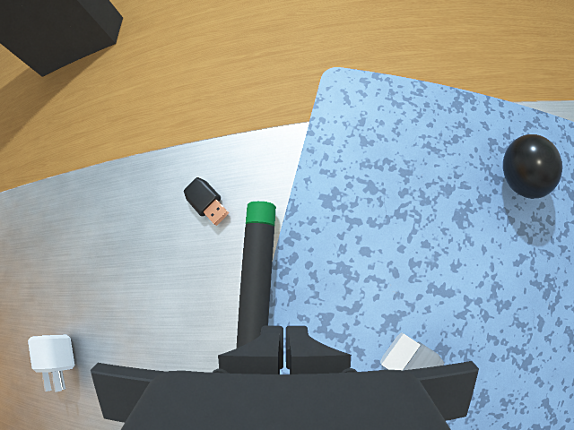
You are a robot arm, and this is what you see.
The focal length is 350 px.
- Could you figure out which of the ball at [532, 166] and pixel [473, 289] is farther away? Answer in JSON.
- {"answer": "pixel [473, 289]"}
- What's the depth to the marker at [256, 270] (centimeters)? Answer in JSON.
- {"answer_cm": 19.4}
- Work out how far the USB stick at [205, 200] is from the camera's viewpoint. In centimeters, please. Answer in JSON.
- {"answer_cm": 22.1}
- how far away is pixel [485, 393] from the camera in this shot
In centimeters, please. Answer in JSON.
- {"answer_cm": 16.7}
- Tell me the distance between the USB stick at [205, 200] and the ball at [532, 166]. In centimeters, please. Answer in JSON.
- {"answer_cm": 20.0}
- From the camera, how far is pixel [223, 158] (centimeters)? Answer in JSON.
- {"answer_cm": 23.6}
